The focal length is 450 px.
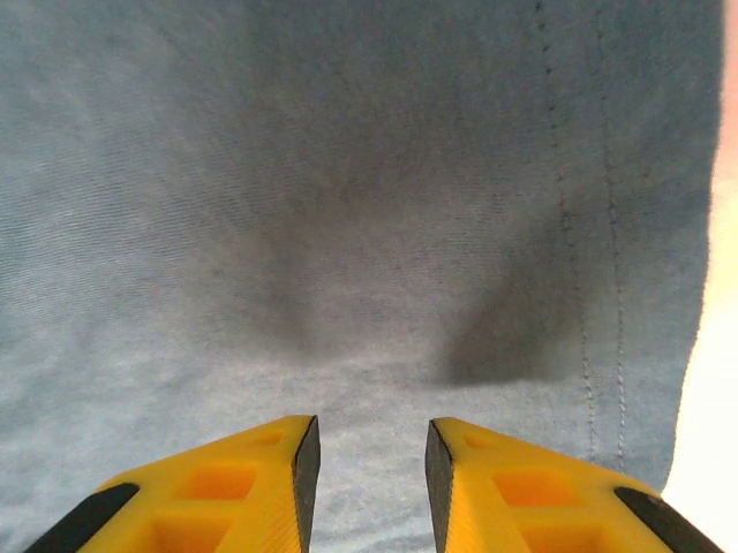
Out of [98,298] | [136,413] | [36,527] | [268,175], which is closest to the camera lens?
[268,175]

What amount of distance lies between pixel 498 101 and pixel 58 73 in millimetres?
66

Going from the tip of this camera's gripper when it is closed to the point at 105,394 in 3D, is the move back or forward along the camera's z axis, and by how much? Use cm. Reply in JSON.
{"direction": "forward", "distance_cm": 2.7}

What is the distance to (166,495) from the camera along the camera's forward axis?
0.061 meters

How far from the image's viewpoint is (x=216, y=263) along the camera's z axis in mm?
88

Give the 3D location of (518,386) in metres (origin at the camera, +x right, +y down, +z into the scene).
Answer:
(0.033, 0.024, 0.098)

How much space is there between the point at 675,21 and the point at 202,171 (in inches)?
2.74

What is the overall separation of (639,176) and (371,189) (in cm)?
4.0

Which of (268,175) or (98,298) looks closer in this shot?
(268,175)

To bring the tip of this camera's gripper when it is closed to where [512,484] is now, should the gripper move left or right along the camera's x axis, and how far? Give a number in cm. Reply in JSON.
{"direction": "right", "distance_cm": 2.2}

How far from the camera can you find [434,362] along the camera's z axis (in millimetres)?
97

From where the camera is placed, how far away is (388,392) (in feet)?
0.343

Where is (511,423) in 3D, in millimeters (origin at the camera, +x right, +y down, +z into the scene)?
(34, 34, 106)

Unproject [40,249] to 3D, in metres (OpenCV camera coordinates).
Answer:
(-0.067, -0.006, 0.092)

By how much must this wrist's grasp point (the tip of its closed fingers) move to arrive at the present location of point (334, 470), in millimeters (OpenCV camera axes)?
(-10, 22, 35)

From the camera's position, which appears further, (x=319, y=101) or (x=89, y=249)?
(x=89, y=249)

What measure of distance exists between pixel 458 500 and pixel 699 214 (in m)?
0.057

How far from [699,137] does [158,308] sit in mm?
101

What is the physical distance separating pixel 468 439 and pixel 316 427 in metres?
0.031

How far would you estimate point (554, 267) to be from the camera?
3.07 inches

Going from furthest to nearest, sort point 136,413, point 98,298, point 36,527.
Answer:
point 36,527, point 136,413, point 98,298

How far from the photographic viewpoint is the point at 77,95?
70 millimetres

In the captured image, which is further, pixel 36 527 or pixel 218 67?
pixel 36 527

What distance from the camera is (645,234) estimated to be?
0.236 feet

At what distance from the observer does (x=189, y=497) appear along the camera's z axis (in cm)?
6.5

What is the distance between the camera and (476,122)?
65 millimetres

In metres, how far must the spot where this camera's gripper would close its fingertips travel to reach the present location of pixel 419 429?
0.022
